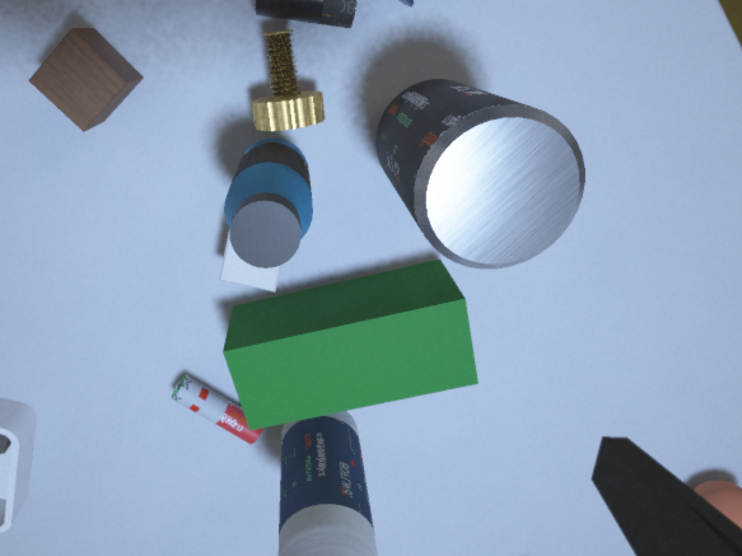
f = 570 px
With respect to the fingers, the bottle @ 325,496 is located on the right.
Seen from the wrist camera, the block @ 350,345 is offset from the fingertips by 32 mm right.
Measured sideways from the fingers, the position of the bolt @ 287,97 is 3 mm left.
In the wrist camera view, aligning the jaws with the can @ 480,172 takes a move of 71 mm right and 19 mm up.
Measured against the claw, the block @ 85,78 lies left.
